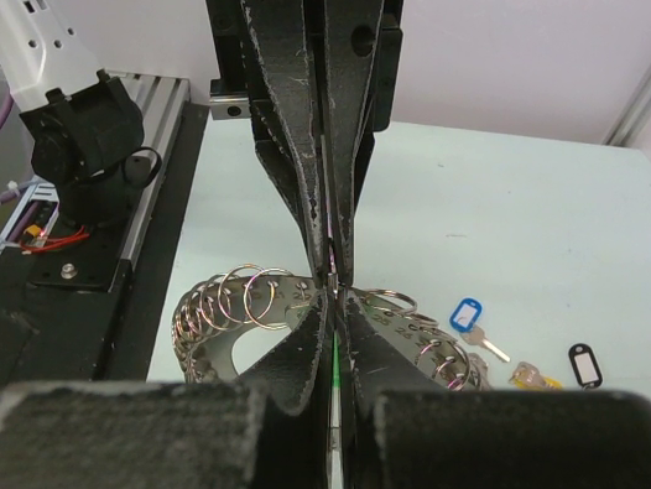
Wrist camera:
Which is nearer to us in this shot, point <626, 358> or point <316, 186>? point <316, 186>
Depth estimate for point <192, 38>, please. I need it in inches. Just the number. 27.3
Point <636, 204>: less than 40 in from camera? yep
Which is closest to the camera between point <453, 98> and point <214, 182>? point <214, 182>
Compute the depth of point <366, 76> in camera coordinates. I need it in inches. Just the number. 6.2
